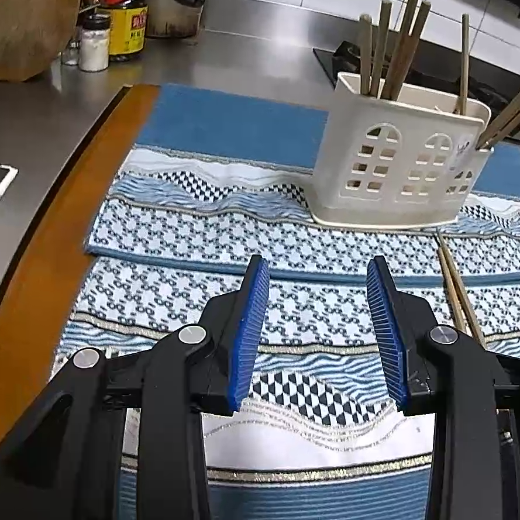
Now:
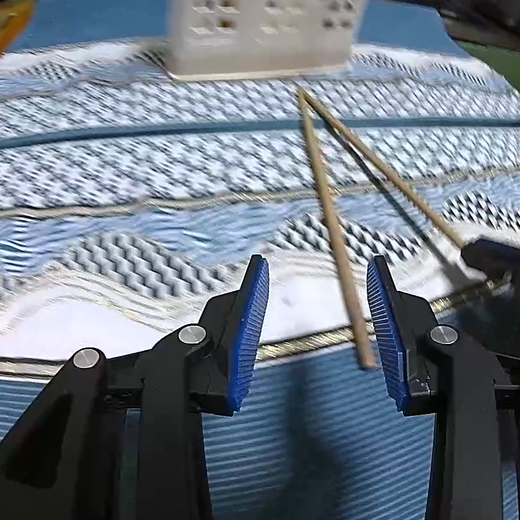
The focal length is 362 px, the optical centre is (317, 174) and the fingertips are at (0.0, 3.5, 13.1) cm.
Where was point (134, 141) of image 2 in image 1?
[295, 286]
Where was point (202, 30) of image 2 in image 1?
[353, 188]
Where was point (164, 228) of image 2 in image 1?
[329, 371]
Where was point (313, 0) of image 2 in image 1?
[446, 171]
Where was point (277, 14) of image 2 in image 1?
[415, 181]
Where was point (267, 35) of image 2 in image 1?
[403, 197]
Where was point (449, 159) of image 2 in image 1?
out of view
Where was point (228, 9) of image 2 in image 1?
[378, 174]
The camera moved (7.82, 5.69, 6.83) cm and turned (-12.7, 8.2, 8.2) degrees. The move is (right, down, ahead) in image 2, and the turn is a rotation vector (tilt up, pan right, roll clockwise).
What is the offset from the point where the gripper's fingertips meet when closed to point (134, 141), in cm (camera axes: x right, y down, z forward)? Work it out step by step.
In image 1: (295, 286)
Lens distortion: too large to triangulate
Depth ≈ 23.7 cm
Right of the camera ≈ -13.2 cm
Down from the camera ≈ -2.4 cm
Offset = (right, down, depth) − fingertips = (-13.2, -2.4, 23.7) − (0.0, 3.5, 13.1) = (-13.2, -5.9, 10.6) cm
Between the fingers? no
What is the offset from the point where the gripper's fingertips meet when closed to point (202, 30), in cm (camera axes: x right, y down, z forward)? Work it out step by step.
In image 1: (353, 188)
Lens distortion: too large to triangulate
Depth ≈ 27.8 cm
Right of the camera ≈ -9.7 cm
Down from the camera ≈ -12.2 cm
Offset = (right, down, depth) − fingertips = (-9.7, -12.2, 27.8) − (0.0, 3.5, 13.1) = (-9.7, -15.7, 14.7) cm
Between the fingers? no
